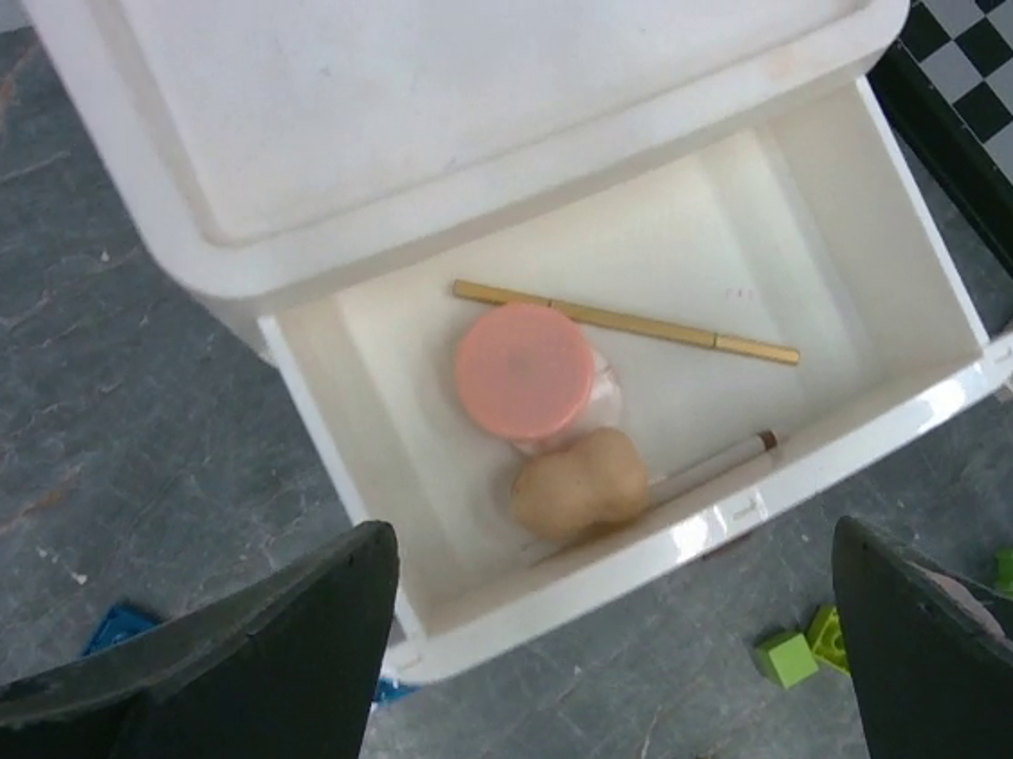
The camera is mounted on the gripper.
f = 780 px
1. Which side of the green brick near (786, 662) needs a block so the round pink disc can't slide sideways into it, right or left, from the camera's view?
Left.
2. Suppose the round pink disc and the green brick near (786, 662) trade spots. Would the round pink disc then be the one farther right in the image?
Yes.
3. Which statement about distance from the camera is true: the green brick near (786, 662) is nearer or the round pink disc is nearer?
The round pink disc is nearer.
